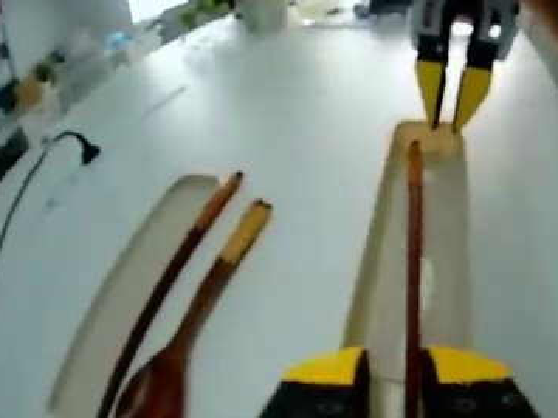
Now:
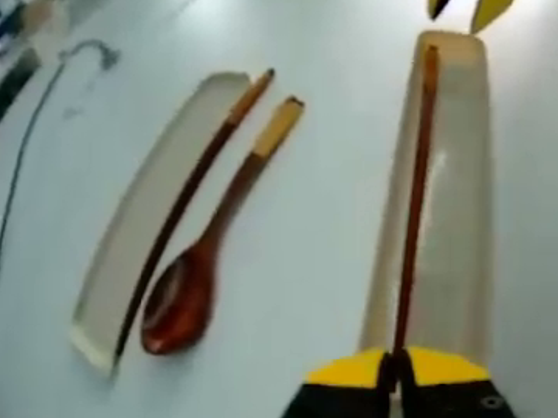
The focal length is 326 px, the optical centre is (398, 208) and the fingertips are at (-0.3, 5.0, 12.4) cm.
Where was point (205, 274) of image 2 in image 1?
[175, 380]
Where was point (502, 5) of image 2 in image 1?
[481, 95]
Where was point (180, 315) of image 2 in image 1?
out of view
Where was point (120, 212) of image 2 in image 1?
[92, 312]
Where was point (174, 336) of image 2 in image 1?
out of view
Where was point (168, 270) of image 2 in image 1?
[139, 373]
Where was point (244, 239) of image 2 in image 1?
[212, 344]
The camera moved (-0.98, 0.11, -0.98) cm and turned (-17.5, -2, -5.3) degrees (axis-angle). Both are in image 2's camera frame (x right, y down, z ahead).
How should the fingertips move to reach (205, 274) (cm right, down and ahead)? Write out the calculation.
Match in image 1: (175, 380)
Lens distortion: too large to triangulate
Depth by eye ~ 14.9 cm
Right of the camera ~ -10.3 cm
Down from the camera ~ 3.6 cm
Offset = (right, down, depth) - fingertips = (-10.3, 3.6, 14.9) - (-0.3, 5.0, 12.4) = (-10.0, -1.4, 2.5) cm
Between the fingers? no
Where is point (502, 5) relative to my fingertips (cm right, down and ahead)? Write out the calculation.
Match in image 1: (481, 95)
Lens distortion: too large to triangulate
Depth by eye ~ 19.5 cm
Right of the camera ~ 7.6 cm
Down from the camera ~ -14.8 cm
Offset = (right, down, depth) - fingertips = (7.6, -14.8, 19.5) - (-0.3, 5.0, 12.4) = (7.9, -19.8, 7.1) cm
Between the fingers? no
